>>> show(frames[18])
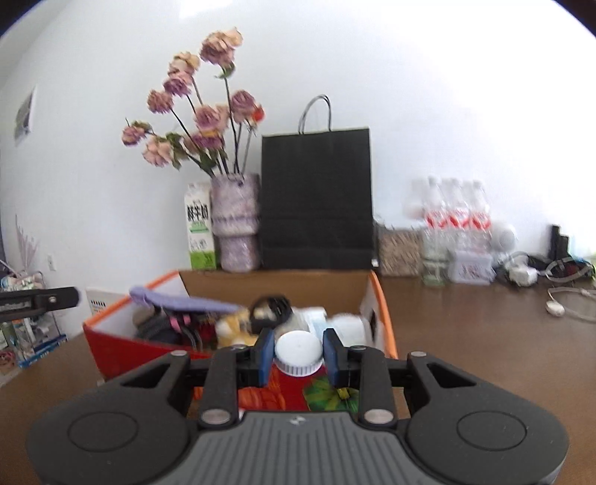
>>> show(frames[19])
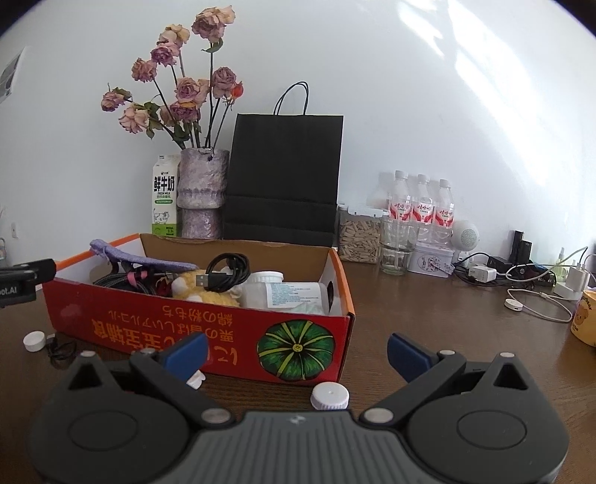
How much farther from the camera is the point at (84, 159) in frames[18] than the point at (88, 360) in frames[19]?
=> 770 millimetres
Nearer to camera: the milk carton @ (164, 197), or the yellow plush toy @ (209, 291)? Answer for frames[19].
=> the yellow plush toy
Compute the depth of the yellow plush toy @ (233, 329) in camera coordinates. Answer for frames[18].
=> approximately 282 millimetres
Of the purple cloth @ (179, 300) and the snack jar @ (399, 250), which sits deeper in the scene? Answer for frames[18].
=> the snack jar
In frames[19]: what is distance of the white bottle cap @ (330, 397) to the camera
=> approximately 193 millimetres
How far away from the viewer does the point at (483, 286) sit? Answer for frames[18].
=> approximately 493 millimetres
